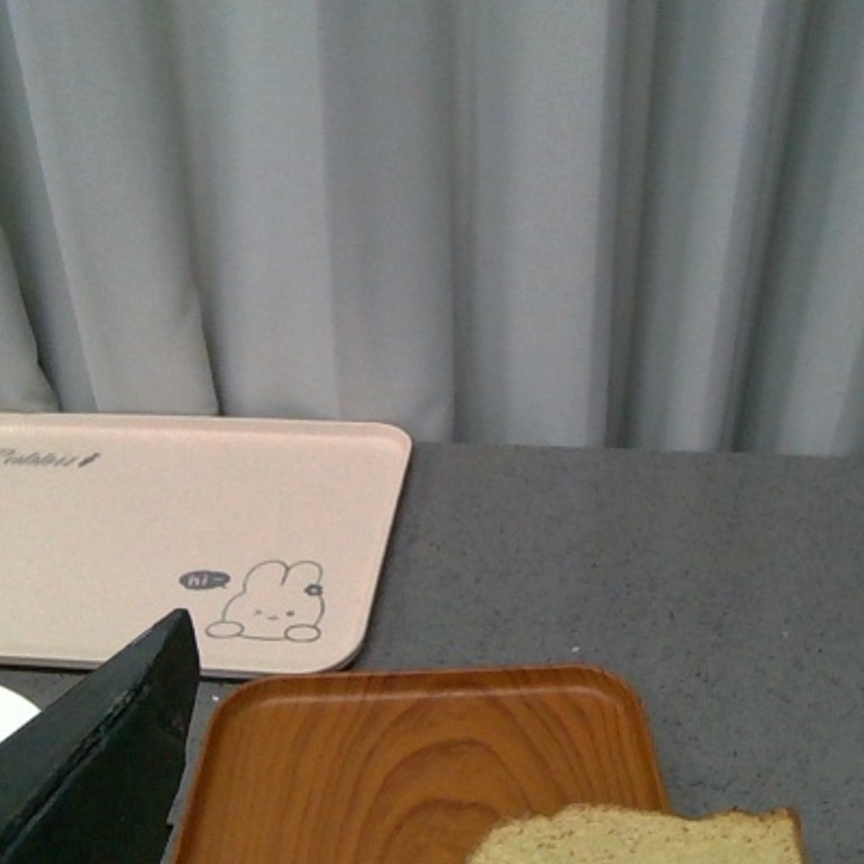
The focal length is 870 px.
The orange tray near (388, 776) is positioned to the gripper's left.
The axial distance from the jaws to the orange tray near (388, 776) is 20.4 cm.
